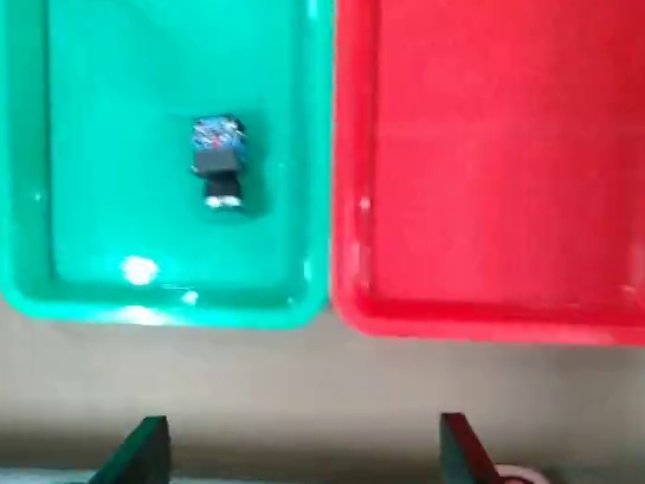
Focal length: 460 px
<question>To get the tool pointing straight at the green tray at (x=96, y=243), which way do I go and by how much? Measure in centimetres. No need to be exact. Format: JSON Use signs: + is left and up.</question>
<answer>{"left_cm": 19, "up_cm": 4}</answer>
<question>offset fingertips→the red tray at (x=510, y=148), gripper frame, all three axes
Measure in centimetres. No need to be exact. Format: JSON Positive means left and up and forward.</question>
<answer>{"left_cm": -14, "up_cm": 11, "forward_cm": 20}</answer>
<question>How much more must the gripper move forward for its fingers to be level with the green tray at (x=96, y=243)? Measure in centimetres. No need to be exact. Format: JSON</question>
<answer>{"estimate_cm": 23}</answer>
